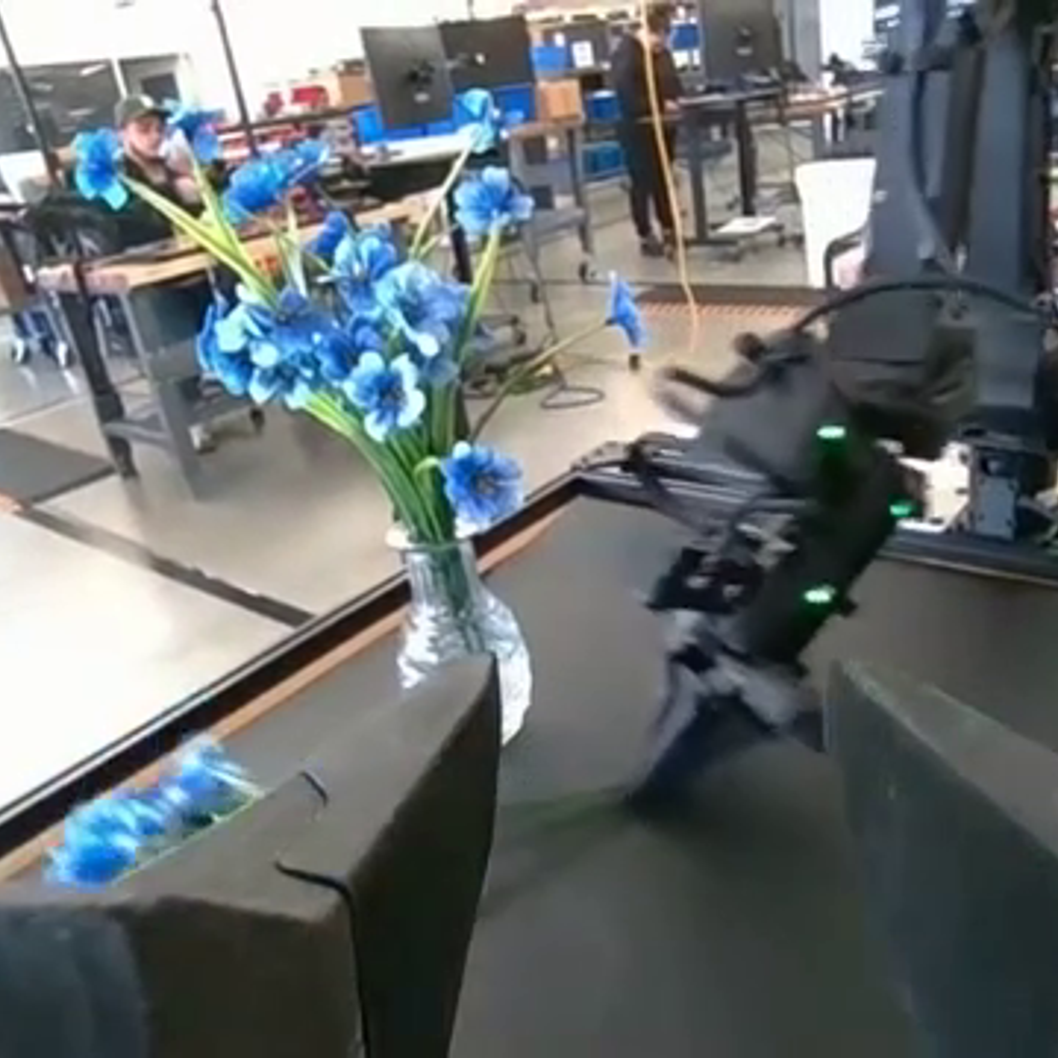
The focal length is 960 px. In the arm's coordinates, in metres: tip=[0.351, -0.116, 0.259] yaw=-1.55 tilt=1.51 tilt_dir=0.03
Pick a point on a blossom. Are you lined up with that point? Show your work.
Blossom: at (383, 383)
Where the gripper would land if lowered vertically: below the picture
Offset right in the picture: about -0.094 m
Offset up in the picture: about 0.268 m
Picture right, in the arm's axes = (cos(yaw), sin(yaw)) = (cos(-1.55), sin(-1.55)) = (0.021, -1.000)
Picture up, in the arm's axes = (-sin(yaw), cos(yaw)) = (1.000, 0.021)
Move = offset right * picture right + offset up * picture up = -0.094 * (0.021, -1.000) + 0.268 * (1.000, 0.021) = (0.266, 0.100) m
New position = tip + move = (0.351, -0.116) + (0.266, 0.100) = (0.617, -0.016) m
Distance to move = sqrt(0.266^2 + 0.100^2) = 0.284 m
Lined up (within 0.02 m)? 0.284 >= 0.02, so no
